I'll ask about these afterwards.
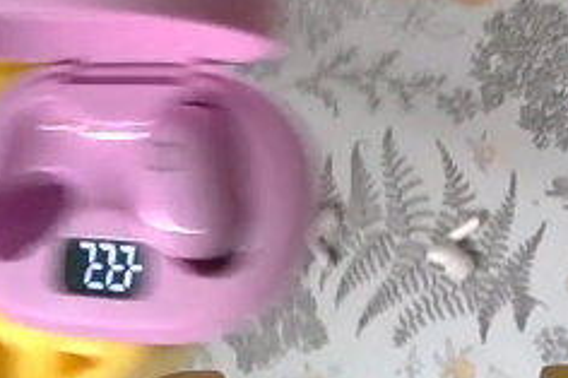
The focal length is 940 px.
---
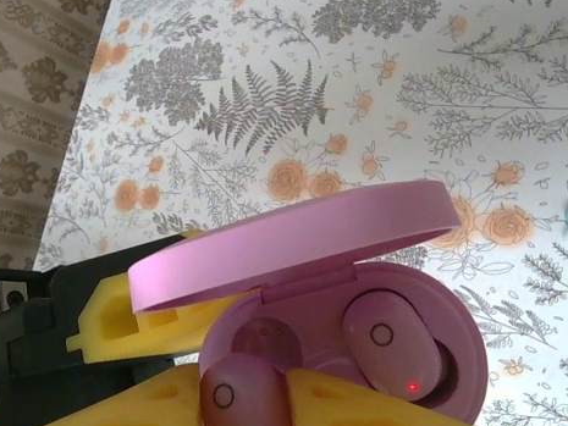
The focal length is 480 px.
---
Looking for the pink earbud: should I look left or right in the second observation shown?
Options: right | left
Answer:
right
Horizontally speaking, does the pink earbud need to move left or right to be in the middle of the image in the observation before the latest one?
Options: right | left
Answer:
right
